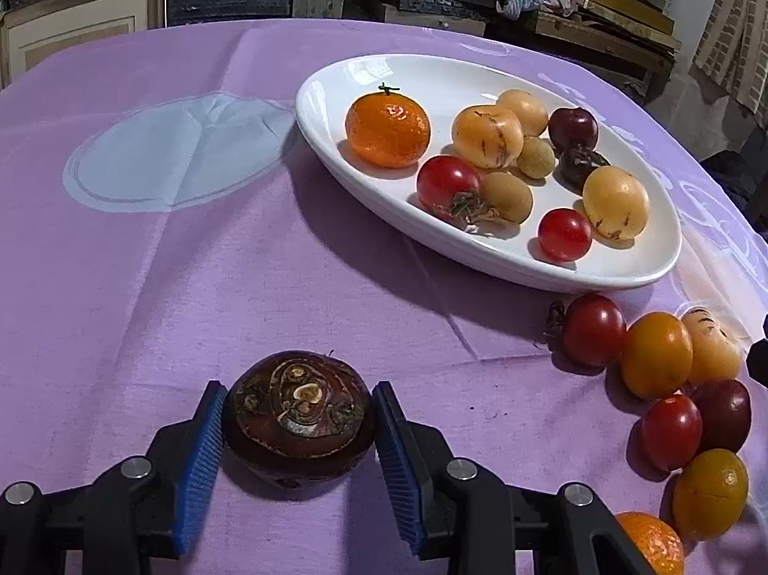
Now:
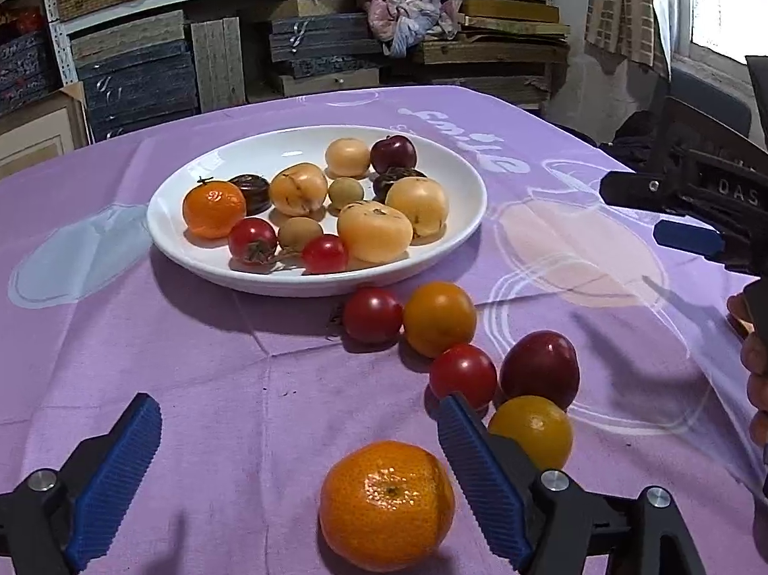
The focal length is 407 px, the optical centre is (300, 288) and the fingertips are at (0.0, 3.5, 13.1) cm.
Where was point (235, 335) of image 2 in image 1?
[425, 315]
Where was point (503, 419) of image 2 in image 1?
[700, 474]
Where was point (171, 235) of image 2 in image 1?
[333, 148]
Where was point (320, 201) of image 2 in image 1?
[512, 159]
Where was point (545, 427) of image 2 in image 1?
[737, 482]
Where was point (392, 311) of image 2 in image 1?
[620, 333]
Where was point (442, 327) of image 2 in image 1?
[672, 372]
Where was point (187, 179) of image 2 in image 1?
[349, 81]
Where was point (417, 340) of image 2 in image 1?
[638, 377]
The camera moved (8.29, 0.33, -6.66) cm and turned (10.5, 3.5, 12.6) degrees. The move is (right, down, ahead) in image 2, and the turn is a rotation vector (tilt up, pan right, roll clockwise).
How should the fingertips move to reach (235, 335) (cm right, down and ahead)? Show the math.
Match in image 1: (425, 315)
Lens distortion: small
Corrected for the turn = (425, 315) rotated by (-10.5, -3.5, -12.6) degrees = (412, 364)
Disparity in x = 412 - 235 = 177 px
Pixels from centre = 412 - 300 = 112 px
Depth = (focal length * move right - pixels from centre * move ahead) / disparity = (407 * 8.29 - 112 * (-6.66)) / 177 = (3374.03 - (-745.92)) / 177 = 4119.95 / 177 = 23.3 cm
Right of the camera = (x - centre x) * depth / focal length = (235 - 300) * 23.3 / 407 = -3.7 cm
Down from the camera = (y - centre y) * depth / focal length = (335 - 288) * 23.3 / 407 = 2.7 cm
Offset = (right, down, depth) - fingertips = (-3.7, 2.7, 23.3) - (0.0, 3.5, 13.1) = (-3.7, -0.8, 10.2) cm
Is that point where the fingertips would close? no
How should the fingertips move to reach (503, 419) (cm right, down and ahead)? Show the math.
Match in image 1: (700, 474)
Lens distortion: too large to triangulate
Estimated depth ~ 13.8 cm
Right of the camera ~ 7.9 cm
Down from the camera ~ 5.1 cm
Offset = (right, down, depth) - fingertips = (7.9, 5.1, 13.8) - (0.0, 3.5, 13.1) = (7.9, 1.6, 0.7) cm
Is that point where the fingertips would close? no
